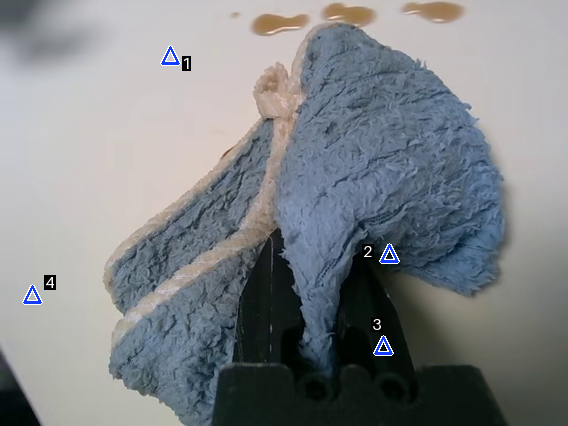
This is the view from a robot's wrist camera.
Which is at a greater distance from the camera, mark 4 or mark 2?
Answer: mark 4
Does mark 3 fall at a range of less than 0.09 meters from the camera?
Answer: yes
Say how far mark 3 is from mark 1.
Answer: ~0.187 meters
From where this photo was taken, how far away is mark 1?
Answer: ~0.194 meters
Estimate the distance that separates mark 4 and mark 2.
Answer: ~0.169 meters
